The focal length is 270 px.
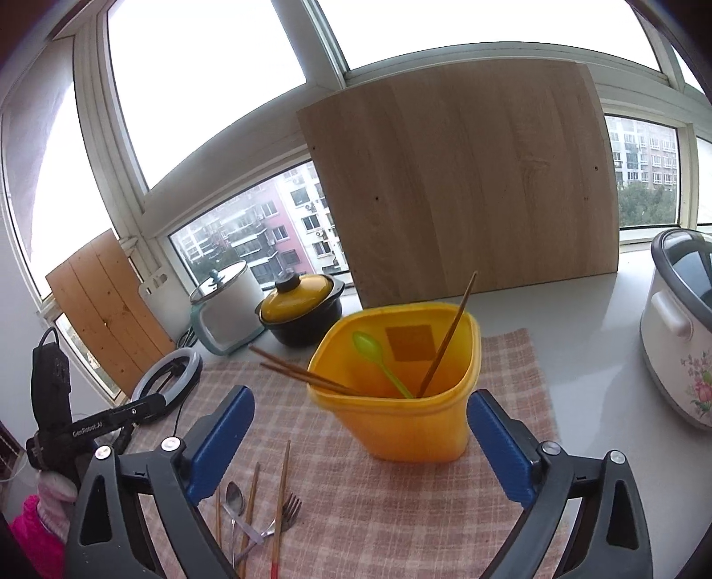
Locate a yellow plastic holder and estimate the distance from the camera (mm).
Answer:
(401, 401), 176 mm

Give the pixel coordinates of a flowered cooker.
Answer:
[681,329]

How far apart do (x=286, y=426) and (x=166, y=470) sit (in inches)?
13.42

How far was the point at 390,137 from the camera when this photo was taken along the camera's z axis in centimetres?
37.8

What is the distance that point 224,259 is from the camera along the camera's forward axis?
0.740m

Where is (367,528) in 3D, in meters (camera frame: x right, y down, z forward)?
(0.009, 0.224, 0.216)

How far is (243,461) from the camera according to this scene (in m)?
0.331

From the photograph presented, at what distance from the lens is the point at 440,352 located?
0.241m

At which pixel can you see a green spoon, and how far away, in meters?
(378, 356), 0.290 meters

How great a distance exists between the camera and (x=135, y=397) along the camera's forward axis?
514 millimetres

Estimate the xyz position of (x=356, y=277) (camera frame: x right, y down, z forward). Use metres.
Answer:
(-0.004, -0.061, 0.525)

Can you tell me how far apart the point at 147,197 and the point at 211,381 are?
1.889 ft

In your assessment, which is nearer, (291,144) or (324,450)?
(324,450)

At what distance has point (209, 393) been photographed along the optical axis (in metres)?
0.489

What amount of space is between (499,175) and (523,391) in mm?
329

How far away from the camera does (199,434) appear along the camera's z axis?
0.076 metres

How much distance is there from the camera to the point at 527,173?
0.345m

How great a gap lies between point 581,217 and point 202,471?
56.6cm

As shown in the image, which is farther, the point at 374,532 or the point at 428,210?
the point at 428,210

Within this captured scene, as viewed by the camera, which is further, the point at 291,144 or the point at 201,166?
the point at 201,166
